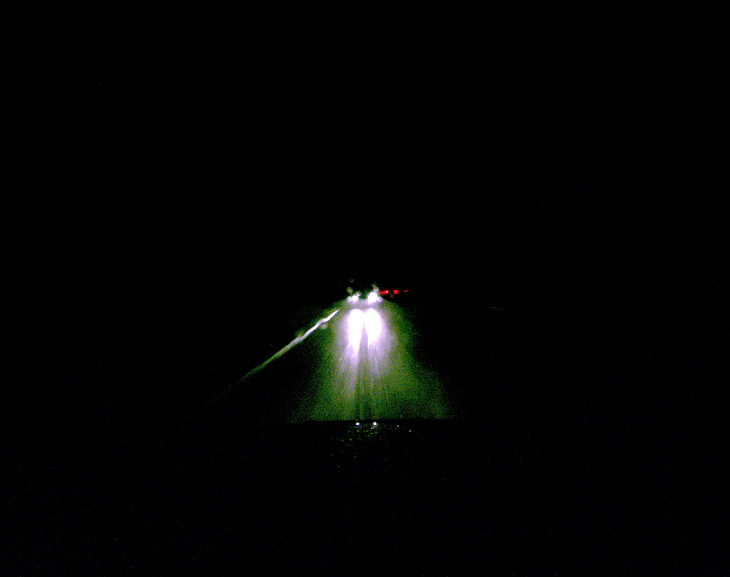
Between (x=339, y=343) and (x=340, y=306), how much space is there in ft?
46.7

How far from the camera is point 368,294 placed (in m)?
23.6

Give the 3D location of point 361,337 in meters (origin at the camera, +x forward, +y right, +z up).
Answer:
(8.77, -0.18, -1.59)

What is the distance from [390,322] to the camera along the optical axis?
12.4m

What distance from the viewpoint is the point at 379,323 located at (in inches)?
478

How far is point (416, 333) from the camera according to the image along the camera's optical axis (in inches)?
363

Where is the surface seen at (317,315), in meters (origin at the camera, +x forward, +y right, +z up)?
(14.68, -2.82, -1.41)

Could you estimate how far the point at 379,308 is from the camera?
21083mm

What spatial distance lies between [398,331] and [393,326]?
1.20 metres

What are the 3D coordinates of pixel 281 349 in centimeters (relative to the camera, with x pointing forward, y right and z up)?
(678, -226, -152)

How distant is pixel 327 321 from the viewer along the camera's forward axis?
44.1 ft

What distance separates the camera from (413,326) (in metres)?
10.8

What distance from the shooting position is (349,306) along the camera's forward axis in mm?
24544

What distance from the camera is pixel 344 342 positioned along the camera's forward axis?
8.08m

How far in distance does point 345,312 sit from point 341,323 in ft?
19.5
